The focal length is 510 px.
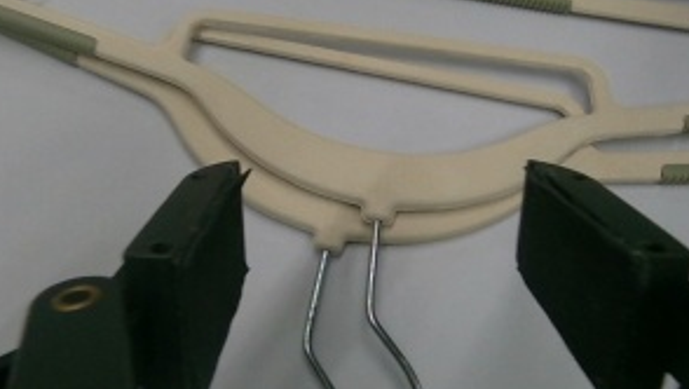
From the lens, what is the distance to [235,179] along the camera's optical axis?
0.090 metres

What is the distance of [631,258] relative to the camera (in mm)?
70

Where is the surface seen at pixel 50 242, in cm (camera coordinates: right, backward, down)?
(-8.5, -14.4, 1.4)

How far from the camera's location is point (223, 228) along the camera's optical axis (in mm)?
83

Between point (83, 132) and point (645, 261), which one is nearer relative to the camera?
point (645, 261)

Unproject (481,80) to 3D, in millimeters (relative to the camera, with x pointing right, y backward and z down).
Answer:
(49, -181, -41)

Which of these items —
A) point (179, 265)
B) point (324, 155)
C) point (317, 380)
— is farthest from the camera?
point (324, 155)

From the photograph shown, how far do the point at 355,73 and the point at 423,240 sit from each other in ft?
0.219

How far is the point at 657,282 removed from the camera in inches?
2.71

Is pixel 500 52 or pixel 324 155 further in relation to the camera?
pixel 500 52

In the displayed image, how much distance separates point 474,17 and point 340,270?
11.8 cm

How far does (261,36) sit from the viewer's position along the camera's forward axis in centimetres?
18.6

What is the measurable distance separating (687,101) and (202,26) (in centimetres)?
18.1

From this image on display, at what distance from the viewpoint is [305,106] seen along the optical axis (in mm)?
173

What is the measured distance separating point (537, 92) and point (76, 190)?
15.7cm

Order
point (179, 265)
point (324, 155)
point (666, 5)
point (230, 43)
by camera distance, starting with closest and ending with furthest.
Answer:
point (179, 265), point (324, 155), point (230, 43), point (666, 5)

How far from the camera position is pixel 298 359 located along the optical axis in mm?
135

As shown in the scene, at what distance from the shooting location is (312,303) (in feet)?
0.463

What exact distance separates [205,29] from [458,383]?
0.146m

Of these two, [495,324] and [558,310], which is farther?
[495,324]

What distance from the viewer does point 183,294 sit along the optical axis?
0.067 meters

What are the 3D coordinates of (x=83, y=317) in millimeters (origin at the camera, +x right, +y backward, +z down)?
(-32, -62, 15)

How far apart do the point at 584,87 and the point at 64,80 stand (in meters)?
0.185
